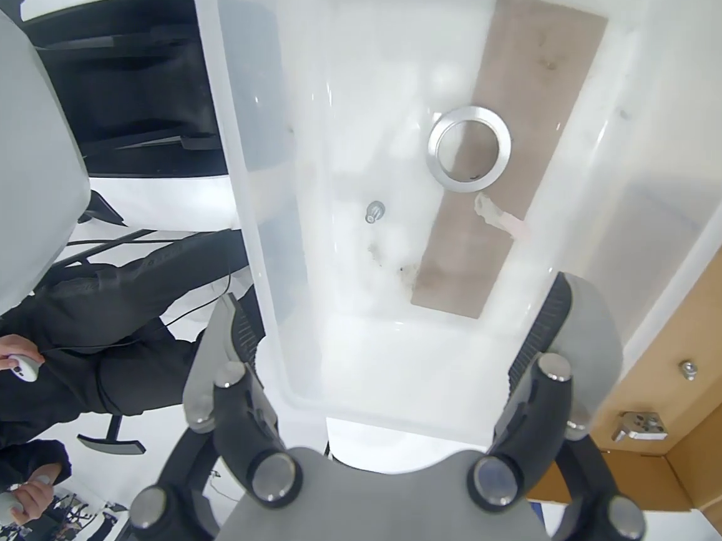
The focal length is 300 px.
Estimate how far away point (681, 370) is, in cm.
26.7
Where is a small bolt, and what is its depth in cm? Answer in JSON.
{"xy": [375, 212], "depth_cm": 22.2}
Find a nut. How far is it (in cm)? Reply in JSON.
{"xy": [689, 370], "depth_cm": 26.1}
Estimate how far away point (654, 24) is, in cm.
14.5
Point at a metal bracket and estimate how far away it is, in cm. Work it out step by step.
Location: (640, 427)
Edge pixels: (617, 427), (663, 425)
Size in the image = √((663 − 617)² + (427 − 425)²) = 46 px
Real size ≈ 4.4 cm
Distance from the camera = focal length × real size ÷ size in the image = 300 × 4.4 ÷ 46 = 28.7 cm
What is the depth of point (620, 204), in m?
0.199
